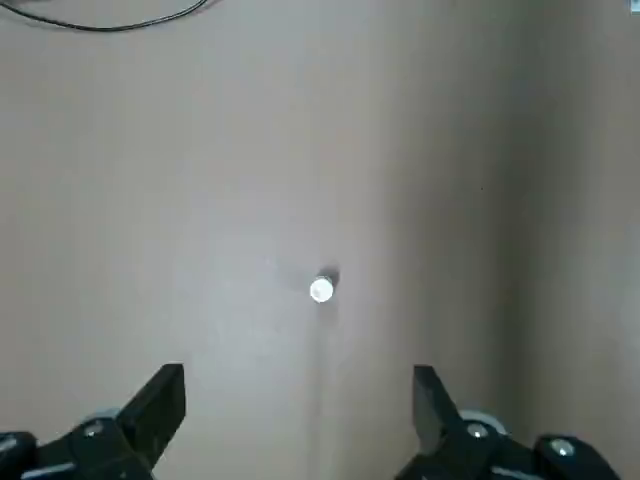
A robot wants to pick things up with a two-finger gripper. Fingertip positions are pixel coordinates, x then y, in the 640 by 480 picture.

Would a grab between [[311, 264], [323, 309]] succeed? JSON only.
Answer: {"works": true}

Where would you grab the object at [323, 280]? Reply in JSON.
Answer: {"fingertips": [[305, 283], [339, 288]]}

